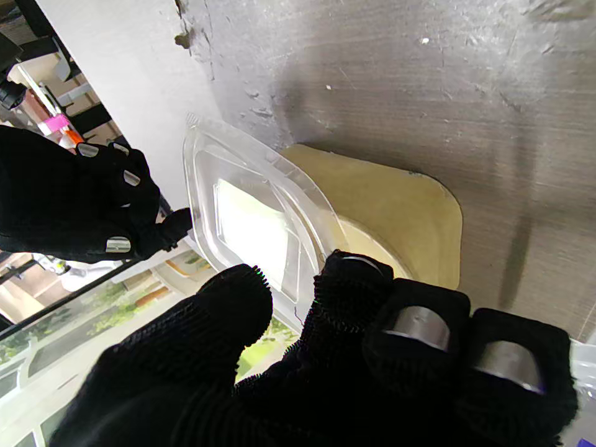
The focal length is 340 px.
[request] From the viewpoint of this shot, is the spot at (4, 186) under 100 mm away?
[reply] no
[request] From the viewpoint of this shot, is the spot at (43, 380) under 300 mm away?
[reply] no
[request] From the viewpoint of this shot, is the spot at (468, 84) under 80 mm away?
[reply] no
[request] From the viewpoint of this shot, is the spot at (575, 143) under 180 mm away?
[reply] yes
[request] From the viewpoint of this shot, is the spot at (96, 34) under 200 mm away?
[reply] no
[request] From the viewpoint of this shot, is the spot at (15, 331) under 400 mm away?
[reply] no
